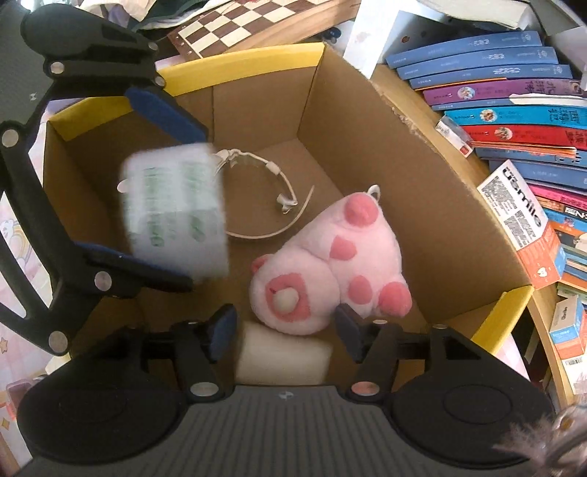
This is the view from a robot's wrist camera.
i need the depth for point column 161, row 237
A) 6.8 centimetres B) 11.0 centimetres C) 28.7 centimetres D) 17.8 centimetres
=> B
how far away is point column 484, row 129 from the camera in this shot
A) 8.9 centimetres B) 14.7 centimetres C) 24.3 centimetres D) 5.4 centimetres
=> C
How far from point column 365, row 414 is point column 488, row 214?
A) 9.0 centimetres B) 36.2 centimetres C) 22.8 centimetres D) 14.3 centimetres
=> D
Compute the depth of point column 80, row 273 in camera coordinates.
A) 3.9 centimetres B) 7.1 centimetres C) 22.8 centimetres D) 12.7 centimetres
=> B
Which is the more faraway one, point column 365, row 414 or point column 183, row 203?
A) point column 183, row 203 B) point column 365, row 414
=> A
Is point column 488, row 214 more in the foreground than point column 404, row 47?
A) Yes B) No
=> A
